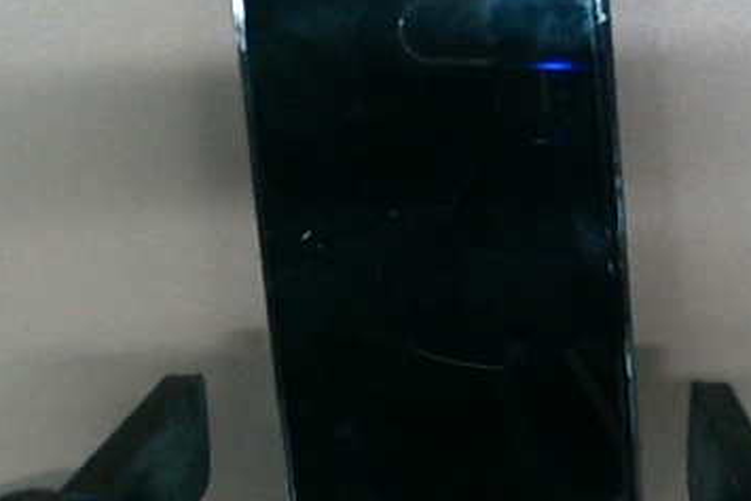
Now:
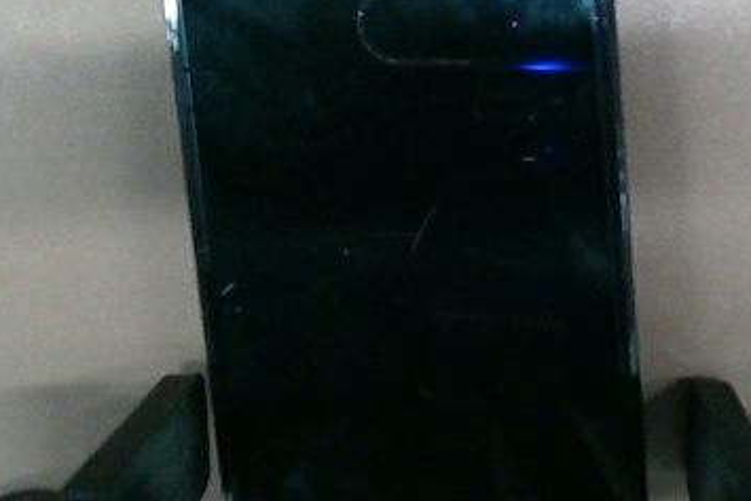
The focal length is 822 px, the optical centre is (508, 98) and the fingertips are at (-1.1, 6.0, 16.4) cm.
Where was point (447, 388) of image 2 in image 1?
[472, 349]
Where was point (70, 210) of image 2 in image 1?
[149, 203]
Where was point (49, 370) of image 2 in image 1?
[128, 340]
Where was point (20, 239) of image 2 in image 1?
[105, 228]
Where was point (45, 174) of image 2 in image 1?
[127, 172]
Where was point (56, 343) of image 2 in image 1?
[134, 317]
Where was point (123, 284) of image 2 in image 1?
[192, 266]
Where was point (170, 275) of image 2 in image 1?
[231, 259]
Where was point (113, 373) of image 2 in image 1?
[182, 342]
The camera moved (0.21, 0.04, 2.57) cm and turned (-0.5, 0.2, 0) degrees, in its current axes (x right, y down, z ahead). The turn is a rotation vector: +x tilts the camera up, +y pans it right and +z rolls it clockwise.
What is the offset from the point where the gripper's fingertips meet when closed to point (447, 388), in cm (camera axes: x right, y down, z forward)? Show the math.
Same point in image 1: (472, 349)
Lens distortion: small
Corrected for the turn = (472, 349) rotated by (0.5, -0.2, 0) degrees = (469, 341)
Disparity in y = 341 − 388 = -47 px
Pixels from centre = 341 − 98 = 243 px
Depth = (focal length × move down − pixels from centre × move ahead) / disparity = (822 × 0.04 − 243 × 2.57) / (-47) = (32.88 − 624.51) / (-47) = -591.63 / (-47) = 12.6 cm
Right of the camera = (x − centre x) × depth / focal length = (447 − 508) × 12.6 / 822 = -0.9 cm
Down from the camera = (y − centre y) × depth / focal length = (388 − 98) × 12.6 / 822 = 4.4 cm
From the fingertips = (right, down, depth) − fingertips = (-0.9, 4.4, 12.6) − (-1.1, 6.0, 16.4) = (0.2, -1.6, -3.8) cm
Between the fingers? no
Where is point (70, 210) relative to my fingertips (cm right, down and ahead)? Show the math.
Same point in image 1: (149, 203)
Lens distortion: small
Corrected for the turn = (149, 203) rotated by (0.5, -0.2, 0) degrees = (146, 196)
Disparity in x = 146 − 70 = 76 px
Pixels from centre = 146 − 508 = -362 px
Depth = (focal length × move right − pixels from centre × move ahead) / disparity = (822 × 0.21 − (-362) × 2.57) / 76 = (172.62 − (-930.34)) / 76 = 1102.96 / 76 = 14.5 cm
Right of the camera = (x − centre x) × depth / focal length = (70 − 508) × 14.5 / 822 = -7.7 cm
Down from the camera = (y − centre y) × depth / focal length = (210 − 98) × 14.5 / 822 = 2.0 cm
From the fingertips = (right, down, depth) − fingertips = (-7.7, 2.0, 14.5) − (-1.1, 6.0, 16.4) = (-6.6, -4.0, -1.9) cm
Between the fingers? no
